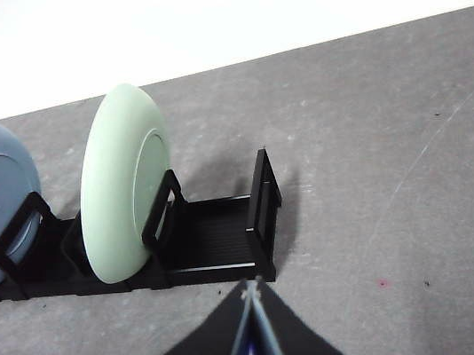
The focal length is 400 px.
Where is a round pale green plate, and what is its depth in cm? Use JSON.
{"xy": [127, 153], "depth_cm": 33.5}
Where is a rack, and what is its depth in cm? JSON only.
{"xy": [218, 240], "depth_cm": 45.3}
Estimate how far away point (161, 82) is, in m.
0.817
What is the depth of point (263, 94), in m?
0.666
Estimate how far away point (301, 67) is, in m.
0.693
